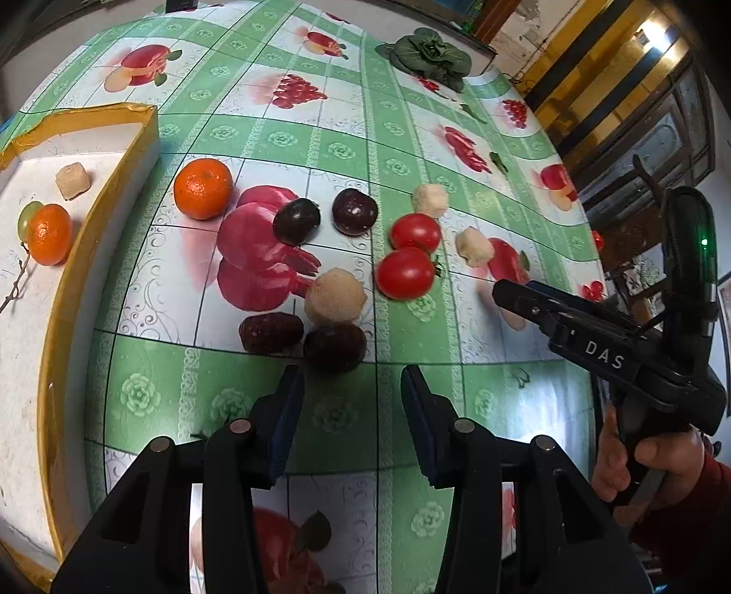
What's the distance to the spot at pixel (572, 261) from the camera position, in cm? A rough figure will do. Say it as you would aloud.
=> Thirty centimetres
From the camera's point of view, is the spot at pixel (330, 377) more than 6 centimetres away?
=> Yes
Need the closer of the spot at pixel (460, 150) and the spot at pixel (228, 145) to the camera.
=> The spot at pixel (228, 145)
what depth is the spot at pixel (377, 324) at
Give it in cm. A rough figure will do. Say it as you would aloud.
=> Sixteen centimetres
